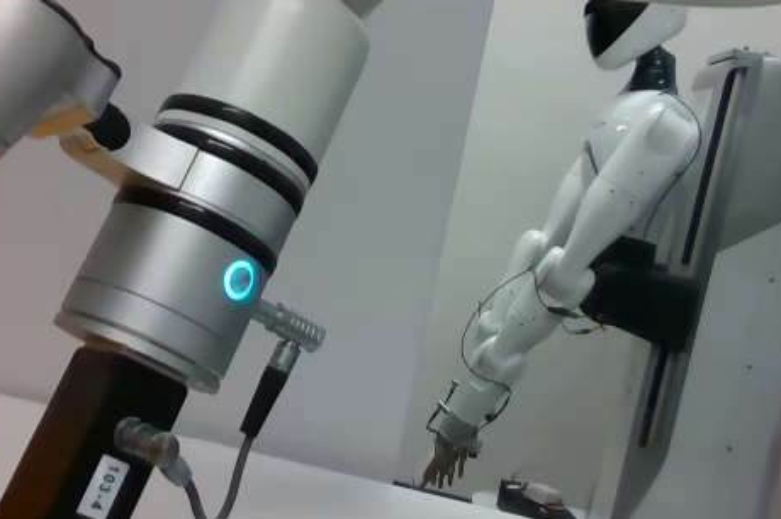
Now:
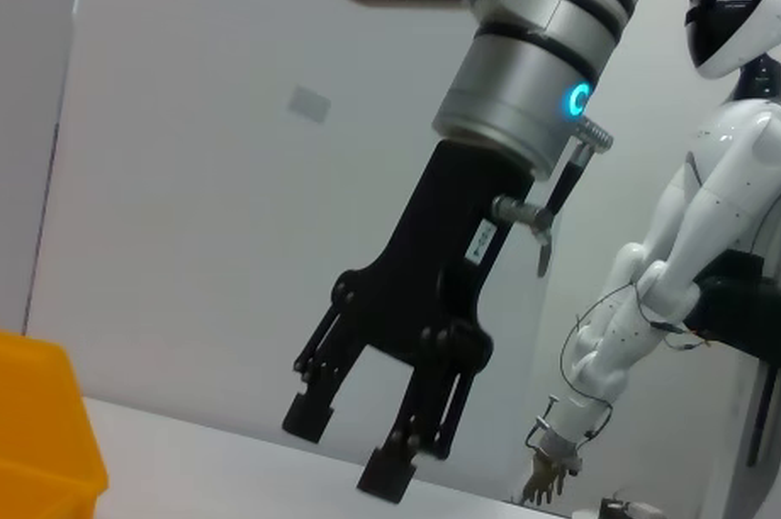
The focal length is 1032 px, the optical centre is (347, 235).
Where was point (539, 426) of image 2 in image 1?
[440, 410]
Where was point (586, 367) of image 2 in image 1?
[486, 351]
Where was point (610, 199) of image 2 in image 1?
[512, 186]
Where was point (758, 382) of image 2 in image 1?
[649, 365]
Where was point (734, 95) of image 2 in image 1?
[629, 86]
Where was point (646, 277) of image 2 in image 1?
[544, 263]
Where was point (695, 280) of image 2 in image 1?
[590, 266]
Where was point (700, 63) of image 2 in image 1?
[597, 55]
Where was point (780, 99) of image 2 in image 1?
[672, 90]
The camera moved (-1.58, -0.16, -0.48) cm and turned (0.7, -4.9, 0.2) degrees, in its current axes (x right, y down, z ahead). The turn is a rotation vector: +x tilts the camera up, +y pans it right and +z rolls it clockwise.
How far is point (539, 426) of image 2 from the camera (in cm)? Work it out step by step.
Match in image 1: (440, 410)
Lens distortion: small
Without the rotation = (440, 410) rotated by (-0.7, 4.9, -0.2) degrees = (531, 425)
Parallax in x = 531 − 539 = -8 px, too small to triangulate
Depth by eye ≈ 211.1 cm
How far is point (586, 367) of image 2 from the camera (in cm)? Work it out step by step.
Match in image 1: (486, 351)
Lens distortion: small
Without the rotation = (486, 351) rotated by (-0.7, 4.9, -0.2) degrees = (578, 365)
Parallax in x = 578 − 586 = -8 px, too small to triangulate
Depth by eye ≈ 197.5 cm
